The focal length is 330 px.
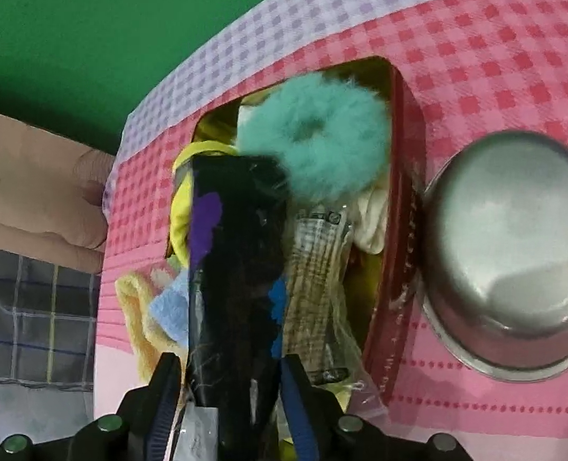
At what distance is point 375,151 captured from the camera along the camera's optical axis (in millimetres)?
149

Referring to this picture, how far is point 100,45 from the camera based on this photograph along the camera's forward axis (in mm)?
389

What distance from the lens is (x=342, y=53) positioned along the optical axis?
244mm

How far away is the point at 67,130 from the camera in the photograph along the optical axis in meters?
0.592

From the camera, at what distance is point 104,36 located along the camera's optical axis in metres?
0.372

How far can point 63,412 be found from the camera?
652 mm

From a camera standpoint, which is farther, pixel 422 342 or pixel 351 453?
pixel 422 342

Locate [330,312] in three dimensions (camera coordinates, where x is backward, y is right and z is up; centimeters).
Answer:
(-14.6, 2.2, -3.7)

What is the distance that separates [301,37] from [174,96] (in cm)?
22.7

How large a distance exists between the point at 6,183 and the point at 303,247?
0.582 meters

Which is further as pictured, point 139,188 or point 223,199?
point 139,188

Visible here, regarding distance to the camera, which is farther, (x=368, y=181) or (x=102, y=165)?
(x=102, y=165)

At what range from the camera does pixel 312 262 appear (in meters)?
0.156

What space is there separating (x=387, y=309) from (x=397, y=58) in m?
0.184

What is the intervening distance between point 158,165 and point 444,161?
0.345 meters

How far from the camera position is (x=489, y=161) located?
118 mm

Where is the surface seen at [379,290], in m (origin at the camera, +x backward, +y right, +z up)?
(-0.128, 0.040, -0.023)

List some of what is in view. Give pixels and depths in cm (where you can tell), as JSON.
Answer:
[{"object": "steel bowl", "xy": [523, 253]}, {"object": "black packet", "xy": [233, 280], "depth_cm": 12.4}, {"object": "clear wrapped pack", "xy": [318, 280]}, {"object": "tin", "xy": [402, 280], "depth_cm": 14.6}, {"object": "teal fluffy scrunchie", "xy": [318, 137], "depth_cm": 15.9}]
